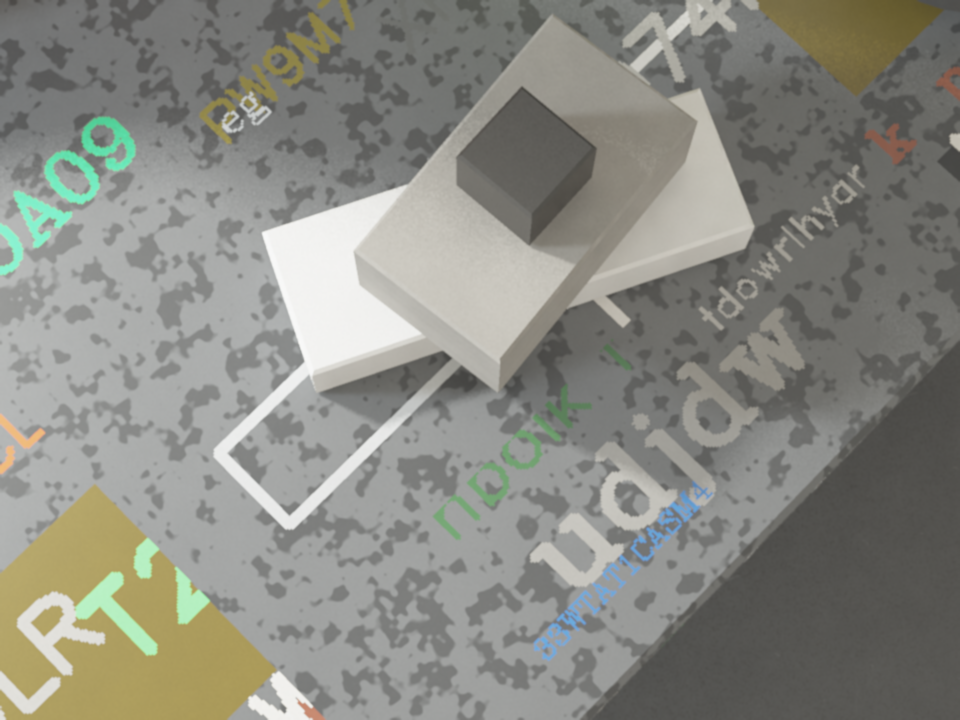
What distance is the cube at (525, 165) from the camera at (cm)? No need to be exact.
Roughly 51 cm.
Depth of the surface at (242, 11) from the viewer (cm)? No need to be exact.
Roughly 61 cm.
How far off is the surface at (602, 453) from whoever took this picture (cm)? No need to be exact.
Roughly 58 cm.
